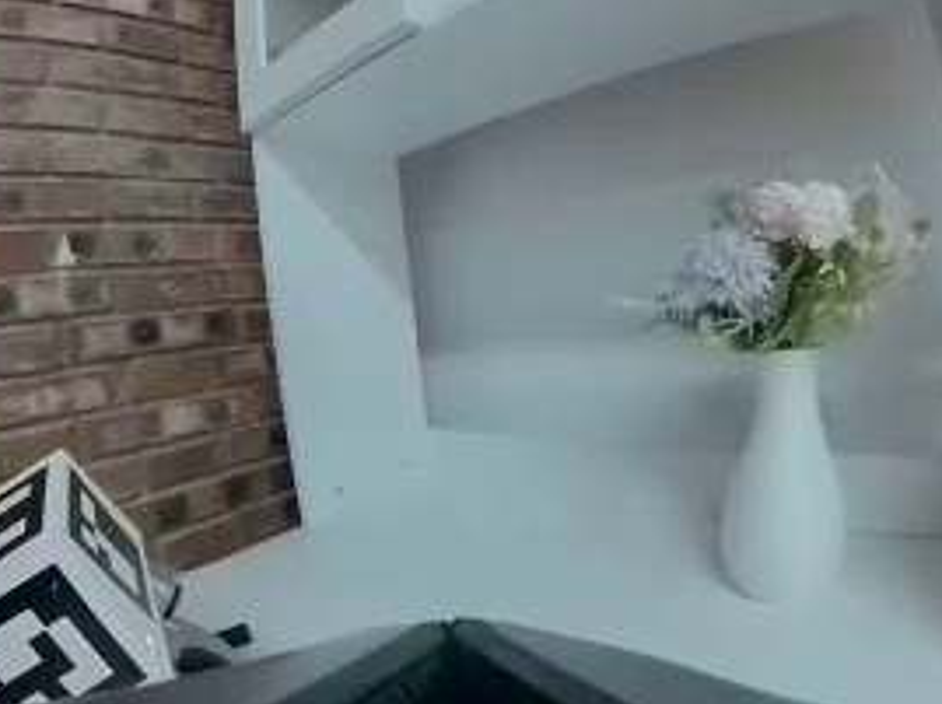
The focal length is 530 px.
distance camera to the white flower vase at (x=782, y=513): 355 mm
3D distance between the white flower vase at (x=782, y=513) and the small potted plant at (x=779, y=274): 180 mm
